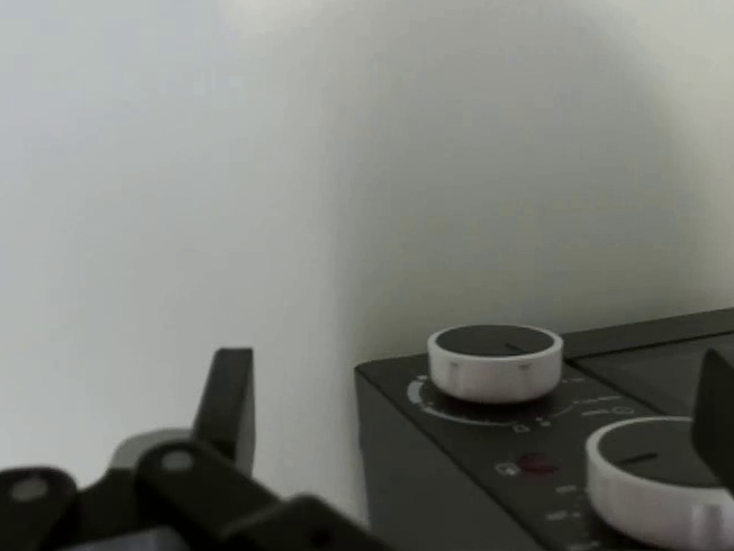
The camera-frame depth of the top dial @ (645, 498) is 17.4 centimeters.
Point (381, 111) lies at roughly 32.2 centimeters from the camera.
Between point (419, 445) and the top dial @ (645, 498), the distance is 8.3 centimeters.
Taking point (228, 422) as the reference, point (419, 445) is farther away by 11.8 centimeters.
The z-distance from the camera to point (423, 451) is 24.3 centimeters.
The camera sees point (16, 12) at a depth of 27.7 centimeters.
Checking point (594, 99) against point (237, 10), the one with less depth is point (237, 10).
